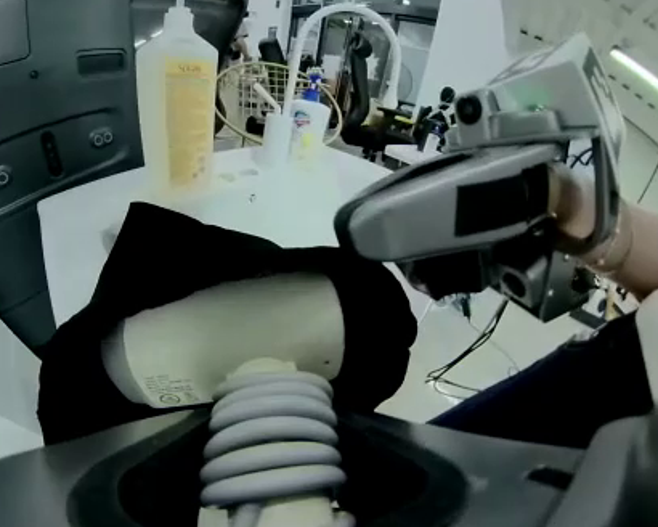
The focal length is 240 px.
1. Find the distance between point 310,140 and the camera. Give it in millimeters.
515 millimeters.
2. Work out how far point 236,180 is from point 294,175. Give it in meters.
0.152 meters.
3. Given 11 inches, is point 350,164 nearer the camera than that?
Nope.
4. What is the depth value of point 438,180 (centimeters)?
9.1 centimeters.
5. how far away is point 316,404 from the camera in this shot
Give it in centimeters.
7.9 centimeters.
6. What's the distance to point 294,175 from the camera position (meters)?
0.545 meters.
